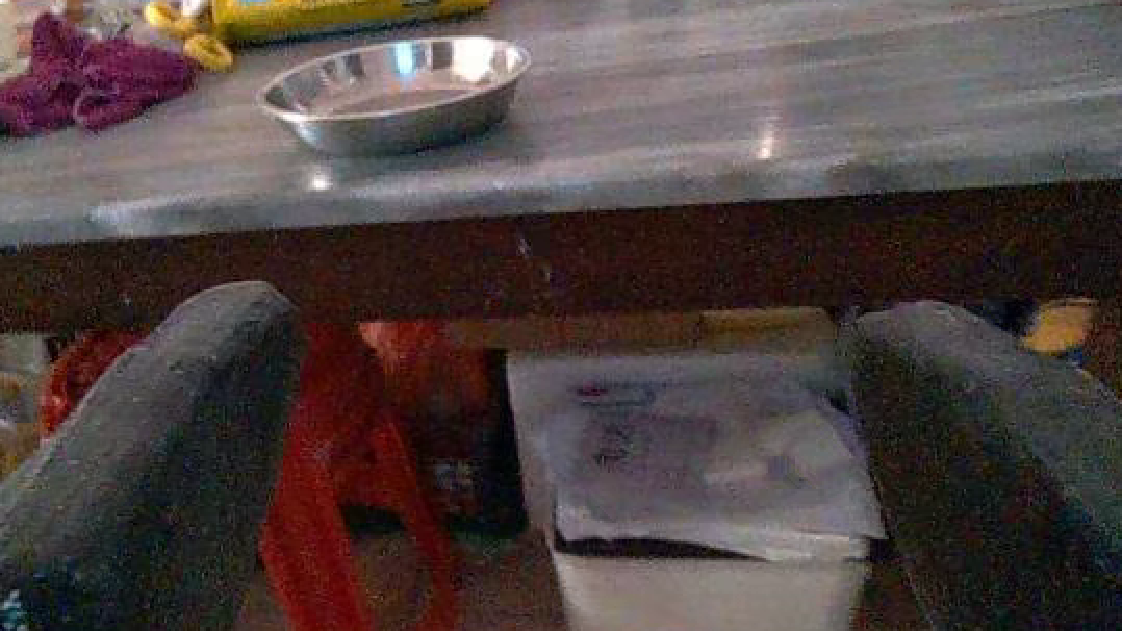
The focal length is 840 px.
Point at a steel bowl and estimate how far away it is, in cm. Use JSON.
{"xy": [394, 90], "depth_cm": 52.0}
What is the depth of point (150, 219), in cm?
42.5
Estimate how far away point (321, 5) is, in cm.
69.2
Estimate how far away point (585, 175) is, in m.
0.388
